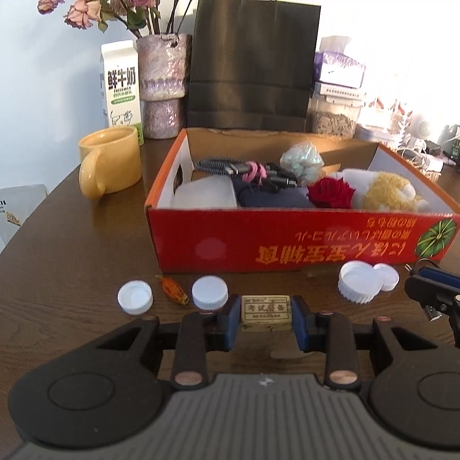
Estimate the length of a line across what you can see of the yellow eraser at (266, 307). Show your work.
True size ≈ 1.9 cm
Edge pixels: (266, 295), (266, 331)
Size in the image = 331 − 295 = 36 px
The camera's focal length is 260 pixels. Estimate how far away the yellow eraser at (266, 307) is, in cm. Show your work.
Distance from the camera = focal length × true size / size in the image = 260 × 1.9 / 36 = 13.7 cm
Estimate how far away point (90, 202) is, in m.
0.312
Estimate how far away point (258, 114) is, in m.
0.522
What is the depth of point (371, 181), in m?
0.277
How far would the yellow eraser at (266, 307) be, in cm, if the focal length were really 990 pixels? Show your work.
Distance from the camera = focal length × true size / size in the image = 990 × 1.9 / 36 = 52.2 cm
